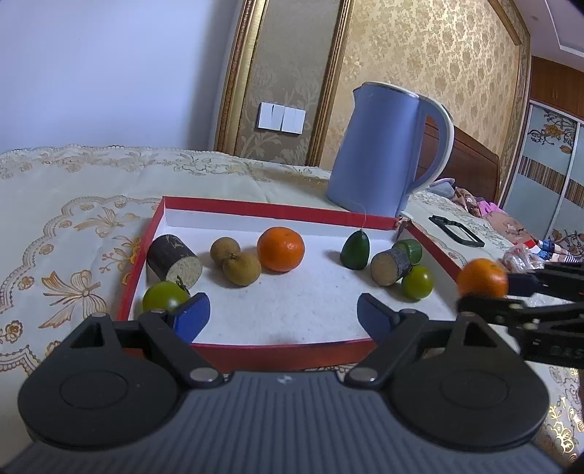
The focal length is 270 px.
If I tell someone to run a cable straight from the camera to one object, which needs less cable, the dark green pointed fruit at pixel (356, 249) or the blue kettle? the dark green pointed fruit
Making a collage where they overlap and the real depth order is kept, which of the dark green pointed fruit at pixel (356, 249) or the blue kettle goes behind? the blue kettle
